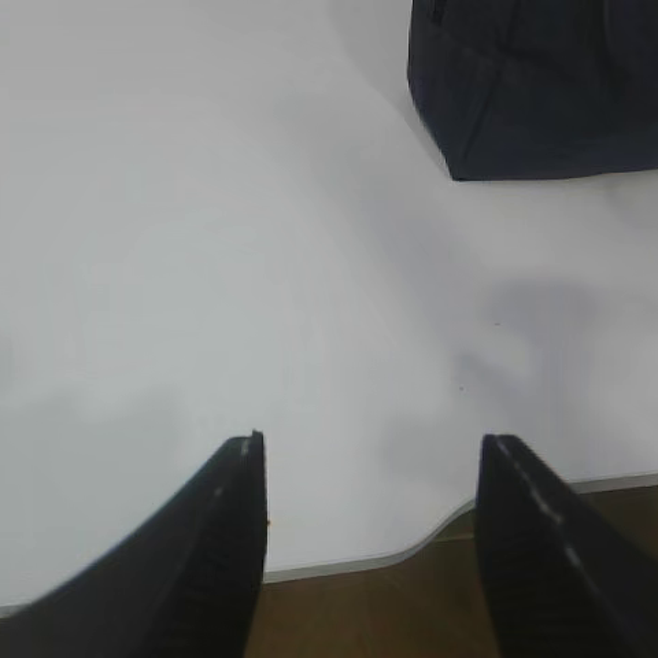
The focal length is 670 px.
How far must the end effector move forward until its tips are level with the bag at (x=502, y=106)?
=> 32.8 cm.
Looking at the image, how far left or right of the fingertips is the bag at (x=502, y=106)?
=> 8.2 cm right.
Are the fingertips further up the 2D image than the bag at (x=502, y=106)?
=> No.
